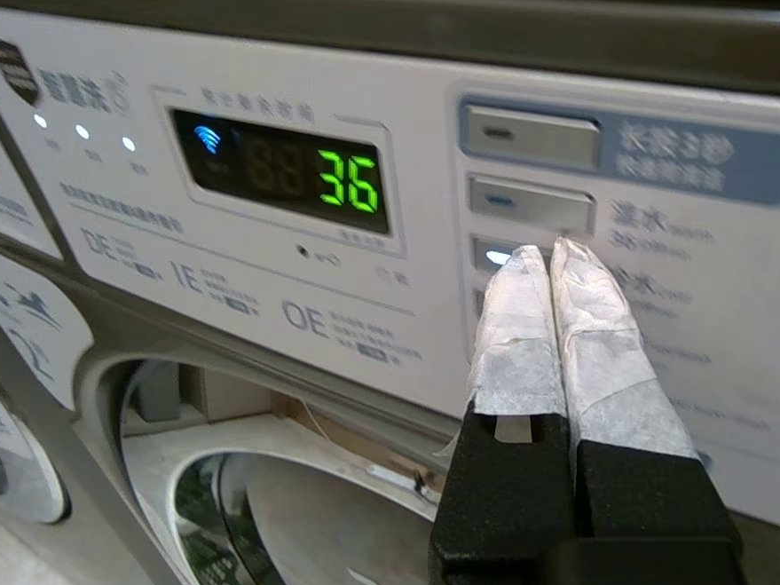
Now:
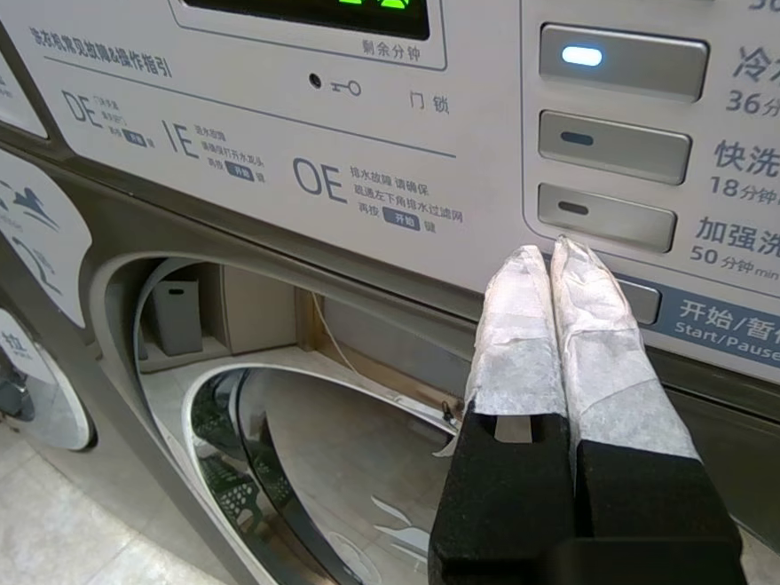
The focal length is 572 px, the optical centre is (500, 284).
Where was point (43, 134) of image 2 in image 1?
[58, 256]
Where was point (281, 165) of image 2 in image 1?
[273, 305]
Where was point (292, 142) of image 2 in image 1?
[283, 290]
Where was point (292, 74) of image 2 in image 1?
[284, 245]
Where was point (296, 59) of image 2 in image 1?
[288, 235]
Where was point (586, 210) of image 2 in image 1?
hidden
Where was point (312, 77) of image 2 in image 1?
[301, 249]
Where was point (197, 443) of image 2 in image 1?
[179, 521]
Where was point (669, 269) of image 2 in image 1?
hidden
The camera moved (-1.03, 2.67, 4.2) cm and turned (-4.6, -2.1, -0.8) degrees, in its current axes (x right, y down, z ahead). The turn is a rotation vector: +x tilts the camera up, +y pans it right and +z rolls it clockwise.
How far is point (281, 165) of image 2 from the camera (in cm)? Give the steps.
Match in image 1: (273, 305)
Lens distortion: small
With the camera's turn undone = (273, 305) rotated by (4.6, 2.1, 0.8) degrees = (297, 256)
Parallax in y = 256 - 165 = 91 px
Pixels from centre = 256 - 284 = -28 px
Depth = (focal length × move down - pixels from centre × move ahead) / parallax = (572 × 2.67 - (-28) × 4.2) / 91 = (1527.24 - (-117.6)) / 91 = 1644.84 / 91 = 18.1 cm
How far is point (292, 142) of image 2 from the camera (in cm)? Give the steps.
Match in image 1: (283, 290)
Lens distortion: small
With the camera's turn undone = (283, 290) rotated by (4.6, 2.1, 0.8) degrees = (306, 241)
Parallax in y = 241 - 142 = 99 px
Pixels from centre = 241 - 284 = -43 px
Depth = (focal length × move down - pixels from centre × move ahead) / parallax = (572 × 2.67 - (-43) × 4.2) / 99 = (1527.24 - (-180.6)) / 99 = 1707.84 / 99 = 17.3 cm
